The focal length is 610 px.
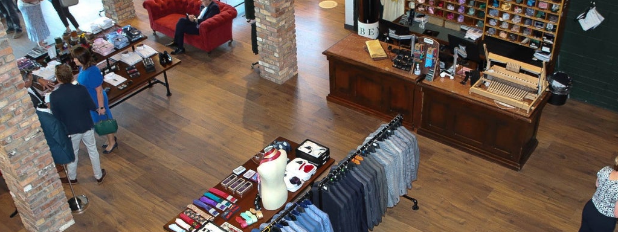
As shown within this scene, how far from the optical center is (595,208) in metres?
5.67

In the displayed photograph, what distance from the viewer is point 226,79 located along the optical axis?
32.3 feet

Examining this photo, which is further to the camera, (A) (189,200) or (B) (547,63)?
(B) (547,63)

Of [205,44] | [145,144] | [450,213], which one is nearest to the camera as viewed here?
[450,213]

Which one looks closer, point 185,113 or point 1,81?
point 1,81

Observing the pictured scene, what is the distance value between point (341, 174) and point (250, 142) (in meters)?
2.67

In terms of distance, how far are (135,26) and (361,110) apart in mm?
5184

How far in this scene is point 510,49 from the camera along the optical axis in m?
7.93

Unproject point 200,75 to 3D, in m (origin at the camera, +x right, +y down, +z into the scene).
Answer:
(-1.75, -0.65, 9.95)

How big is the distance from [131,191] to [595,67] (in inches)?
254

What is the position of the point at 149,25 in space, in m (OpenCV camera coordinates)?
(-3.05, -1.74, 11.76)

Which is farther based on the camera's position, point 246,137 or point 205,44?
point 205,44

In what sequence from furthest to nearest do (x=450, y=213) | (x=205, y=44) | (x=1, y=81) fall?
(x=205, y=44) → (x=450, y=213) → (x=1, y=81)

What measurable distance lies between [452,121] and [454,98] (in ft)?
1.27

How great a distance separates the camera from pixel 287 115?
349 inches

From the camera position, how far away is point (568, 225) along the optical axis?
6.81 meters

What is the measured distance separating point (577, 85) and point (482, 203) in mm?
2899

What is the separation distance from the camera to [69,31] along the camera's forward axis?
1056 cm

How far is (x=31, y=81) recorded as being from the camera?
7.63 m

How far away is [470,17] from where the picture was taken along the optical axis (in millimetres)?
9655

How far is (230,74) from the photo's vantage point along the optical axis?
32.8 feet

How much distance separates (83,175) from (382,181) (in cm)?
398

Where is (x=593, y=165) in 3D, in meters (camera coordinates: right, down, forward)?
(3.55, 0.61, 7.66)
